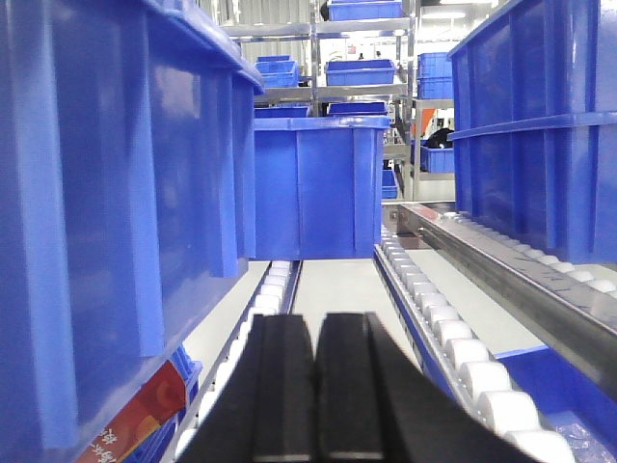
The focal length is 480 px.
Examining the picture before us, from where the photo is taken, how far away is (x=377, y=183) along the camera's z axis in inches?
23.43

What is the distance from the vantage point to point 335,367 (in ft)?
0.292

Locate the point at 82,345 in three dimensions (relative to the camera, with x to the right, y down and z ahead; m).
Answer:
(-0.091, 0.053, 0.194)

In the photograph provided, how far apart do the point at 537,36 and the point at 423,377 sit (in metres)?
0.640

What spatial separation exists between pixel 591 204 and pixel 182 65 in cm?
49.4

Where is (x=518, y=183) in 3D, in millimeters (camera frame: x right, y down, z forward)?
(301, -45, 690)

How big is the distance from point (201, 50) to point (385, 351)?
0.788ft

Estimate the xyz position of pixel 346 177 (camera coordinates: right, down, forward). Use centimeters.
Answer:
(4.7, -4.7, 58.5)

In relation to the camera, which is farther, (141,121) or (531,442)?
(531,442)

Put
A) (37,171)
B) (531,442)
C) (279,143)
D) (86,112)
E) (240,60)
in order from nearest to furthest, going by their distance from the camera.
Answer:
1. (37,171)
2. (86,112)
3. (531,442)
4. (240,60)
5. (279,143)

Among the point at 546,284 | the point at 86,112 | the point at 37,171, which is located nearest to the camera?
the point at 37,171

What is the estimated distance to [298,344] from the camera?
0.096 meters

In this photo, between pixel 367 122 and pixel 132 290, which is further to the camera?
pixel 367 122

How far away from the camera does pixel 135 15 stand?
0.209 metres

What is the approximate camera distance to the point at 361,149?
0.578m

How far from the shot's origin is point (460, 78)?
2.840ft

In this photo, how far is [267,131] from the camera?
0.565 m

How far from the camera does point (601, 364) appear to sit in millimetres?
337

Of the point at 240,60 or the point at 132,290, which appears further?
the point at 240,60

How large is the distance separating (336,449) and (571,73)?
1.927ft

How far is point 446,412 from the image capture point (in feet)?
0.243

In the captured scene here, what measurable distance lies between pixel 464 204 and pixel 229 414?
87.5cm

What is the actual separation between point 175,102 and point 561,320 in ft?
1.129
